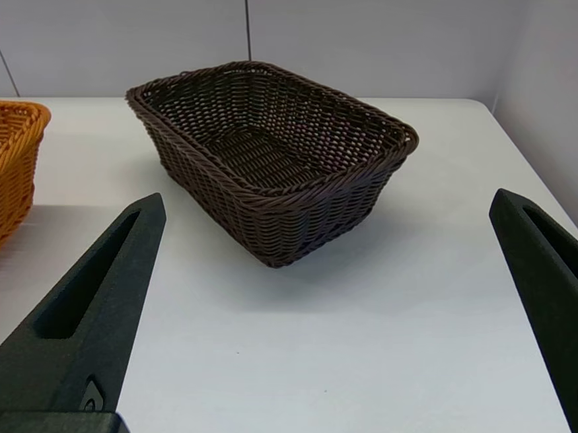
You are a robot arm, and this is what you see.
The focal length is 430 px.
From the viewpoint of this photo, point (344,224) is 39.6 cm away.
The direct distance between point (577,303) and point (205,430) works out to 23.9 cm.
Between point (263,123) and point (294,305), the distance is 28.7 cm.
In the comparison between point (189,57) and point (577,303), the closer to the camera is point (577,303).
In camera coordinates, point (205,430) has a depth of 26.2 cm.
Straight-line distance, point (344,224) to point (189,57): 40.9 cm.
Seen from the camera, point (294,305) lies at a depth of 34.3 cm.
